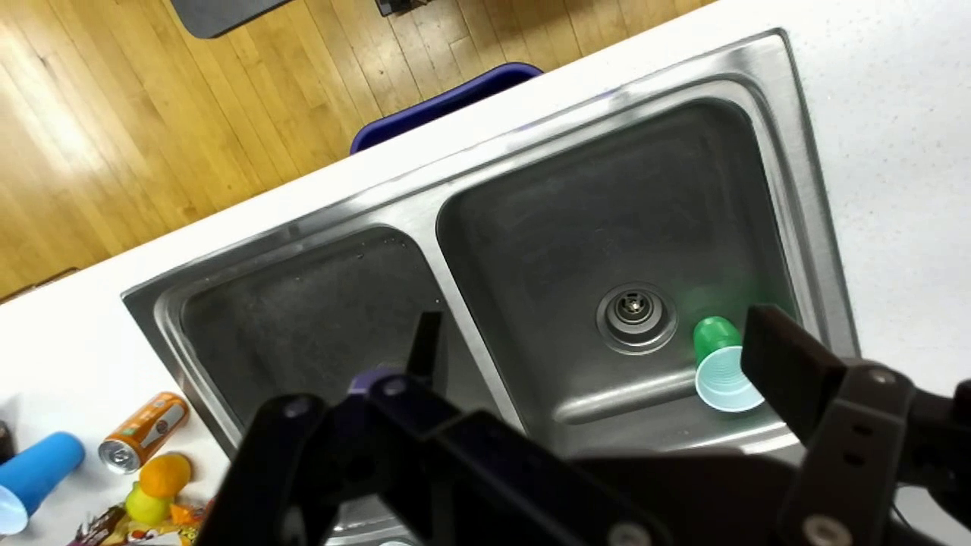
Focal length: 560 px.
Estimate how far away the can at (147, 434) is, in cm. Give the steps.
True size ~ 5.6 cm
Edges: (129, 417), (160, 447)
Apparent size = sqrt((160 - 129)**2 + (447 - 417)**2) = 43 px
Depth = focal length * true size / apparent size = 560 * 5.6 / 43 = 72.9 cm
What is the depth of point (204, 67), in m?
1.574
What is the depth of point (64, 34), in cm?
159.6
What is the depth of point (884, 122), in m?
0.515
